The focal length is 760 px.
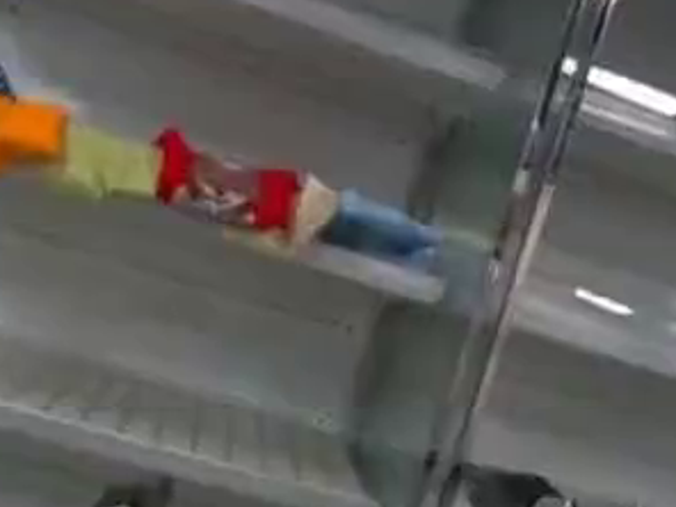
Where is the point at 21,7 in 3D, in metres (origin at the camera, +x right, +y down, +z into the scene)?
(-0.593, -0.456, 1.435)

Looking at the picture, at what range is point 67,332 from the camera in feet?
4.697

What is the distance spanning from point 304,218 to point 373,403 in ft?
1.729

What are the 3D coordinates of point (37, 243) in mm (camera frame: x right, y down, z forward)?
(-571, -19, 1421)

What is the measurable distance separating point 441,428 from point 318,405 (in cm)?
48.4

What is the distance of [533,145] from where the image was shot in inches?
41.55

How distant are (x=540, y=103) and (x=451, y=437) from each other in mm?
472

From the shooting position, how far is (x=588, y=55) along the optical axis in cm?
105.7

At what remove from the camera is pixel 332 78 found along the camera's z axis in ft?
4.689

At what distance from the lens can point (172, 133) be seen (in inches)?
44.11

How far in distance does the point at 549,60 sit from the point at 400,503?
66.6cm

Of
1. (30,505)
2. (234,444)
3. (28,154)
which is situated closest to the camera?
(28,154)

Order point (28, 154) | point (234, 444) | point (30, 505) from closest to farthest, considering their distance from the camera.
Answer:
point (28, 154), point (234, 444), point (30, 505)

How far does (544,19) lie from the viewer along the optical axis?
1139mm

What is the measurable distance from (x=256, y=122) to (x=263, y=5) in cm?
38.7

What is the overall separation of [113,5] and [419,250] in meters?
0.738

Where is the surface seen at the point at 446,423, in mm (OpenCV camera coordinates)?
(152, 240, 1057)

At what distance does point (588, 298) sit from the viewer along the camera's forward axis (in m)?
1.582

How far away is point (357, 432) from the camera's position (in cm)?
148.0

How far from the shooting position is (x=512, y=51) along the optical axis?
123.1cm

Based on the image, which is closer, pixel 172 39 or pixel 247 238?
pixel 247 238

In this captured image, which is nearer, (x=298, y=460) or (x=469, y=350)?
(x=469, y=350)
